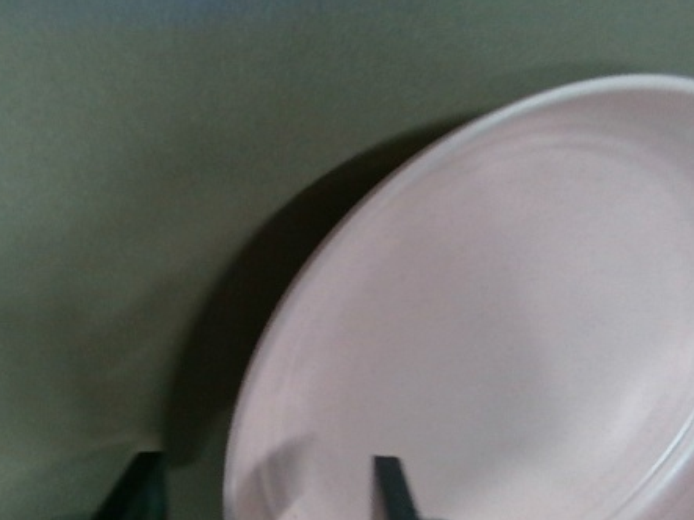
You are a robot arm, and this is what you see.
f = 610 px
[request] Where in the image do you see the pink plate, and how far from the camera (in centimetres)? Answer 'missing' if you can't see it.
[reply] 538,348, 19cm
